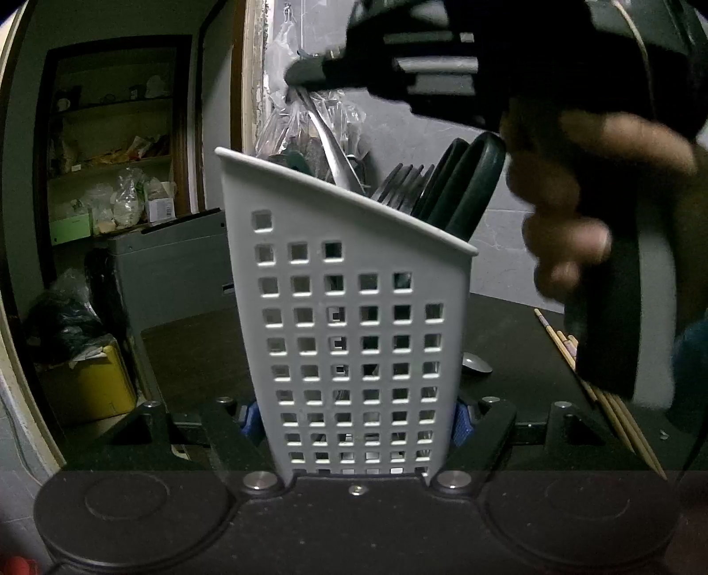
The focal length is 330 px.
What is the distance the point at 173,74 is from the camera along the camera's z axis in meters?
1.379

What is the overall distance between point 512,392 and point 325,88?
0.875ft

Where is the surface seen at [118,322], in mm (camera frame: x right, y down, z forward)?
(-1082, 72, 1206)

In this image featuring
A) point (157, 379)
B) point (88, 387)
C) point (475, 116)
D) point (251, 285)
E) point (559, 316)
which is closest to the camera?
point (251, 285)

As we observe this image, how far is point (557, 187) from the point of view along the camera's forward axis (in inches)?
3.68

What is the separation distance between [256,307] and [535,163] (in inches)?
4.21

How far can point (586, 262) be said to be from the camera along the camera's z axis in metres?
0.093

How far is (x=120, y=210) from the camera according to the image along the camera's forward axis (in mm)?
1434

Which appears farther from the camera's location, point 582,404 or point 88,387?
point 88,387

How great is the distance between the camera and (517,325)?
1.299 ft

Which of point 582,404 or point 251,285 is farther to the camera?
point 582,404

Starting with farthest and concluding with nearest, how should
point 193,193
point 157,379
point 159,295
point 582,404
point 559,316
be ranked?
1. point 193,193
2. point 159,295
3. point 559,316
4. point 157,379
5. point 582,404

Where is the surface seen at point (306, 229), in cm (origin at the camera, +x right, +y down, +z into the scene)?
(-1.3, -1.9, 8.0)

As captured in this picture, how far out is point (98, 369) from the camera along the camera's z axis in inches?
44.85

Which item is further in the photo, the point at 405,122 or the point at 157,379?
the point at 405,122

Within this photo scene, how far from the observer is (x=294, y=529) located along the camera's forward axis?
0.049m

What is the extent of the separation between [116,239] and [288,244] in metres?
1.063

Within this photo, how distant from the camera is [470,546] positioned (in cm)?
4.3

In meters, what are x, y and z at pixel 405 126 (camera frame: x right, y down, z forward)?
(0.088, -0.338, 0.553)

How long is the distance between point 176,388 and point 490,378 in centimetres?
29.7

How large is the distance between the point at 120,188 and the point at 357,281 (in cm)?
199.3

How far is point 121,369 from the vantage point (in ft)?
4.026

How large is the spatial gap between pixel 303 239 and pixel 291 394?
0.047 m
